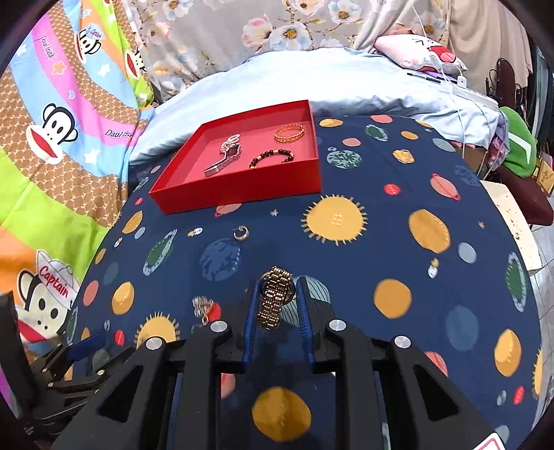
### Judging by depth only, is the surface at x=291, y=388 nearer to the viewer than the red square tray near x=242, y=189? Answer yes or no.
Yes.

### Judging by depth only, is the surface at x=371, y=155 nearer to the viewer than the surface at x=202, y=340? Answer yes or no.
No.

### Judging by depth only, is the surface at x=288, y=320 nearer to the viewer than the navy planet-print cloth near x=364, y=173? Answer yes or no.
Yes.

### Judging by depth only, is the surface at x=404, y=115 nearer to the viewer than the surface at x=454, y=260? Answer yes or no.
No.

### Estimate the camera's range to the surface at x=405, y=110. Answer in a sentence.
The surface at x=405, y=110 lies at roughly 381 mm from the camera.

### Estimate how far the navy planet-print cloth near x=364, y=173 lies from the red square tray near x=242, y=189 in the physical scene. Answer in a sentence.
The Euclidean distance from the red square tray near x=242, y=189 to the navy planet-print cloth near x=364, y=173 measures 160 mm.

